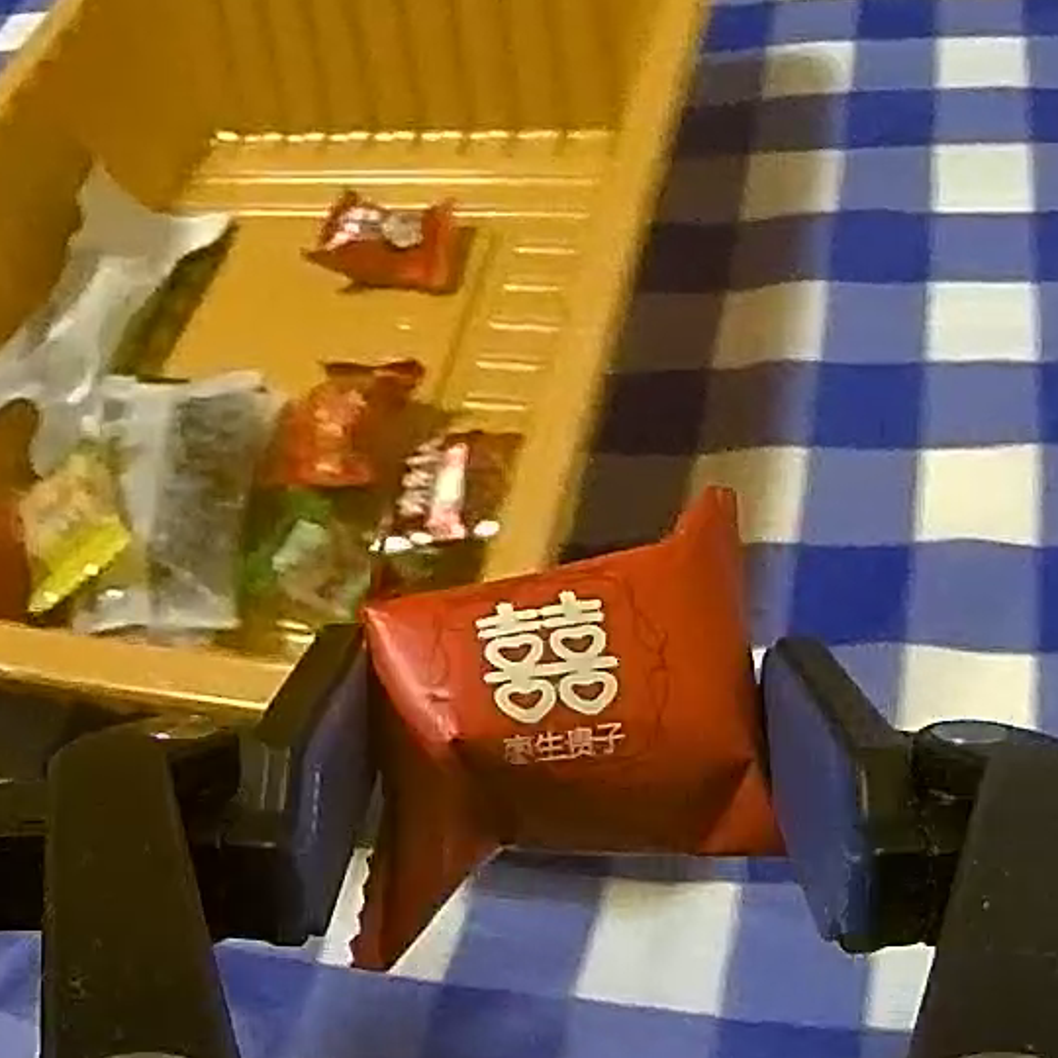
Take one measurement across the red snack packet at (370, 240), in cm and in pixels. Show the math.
Physical span ~ 4.1 cm
Edge pixels: (318, 235), (458, 249)
Apparent span = sqrt((458 - 318)**2 + (249 - 235)**2) = 141 px
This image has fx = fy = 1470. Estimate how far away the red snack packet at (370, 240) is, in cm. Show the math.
Depth = focal length * physical span / apparent span = 1470 * 4.1 / 141 = 42.7 cm
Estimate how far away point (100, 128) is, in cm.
45.8
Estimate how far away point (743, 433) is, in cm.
35.7
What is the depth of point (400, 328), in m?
0.41
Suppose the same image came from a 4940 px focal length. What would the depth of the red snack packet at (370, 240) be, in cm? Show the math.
Depth = focal length * physical span / apparent span = 4940 * 4.1 / 141 = 143.6 cm
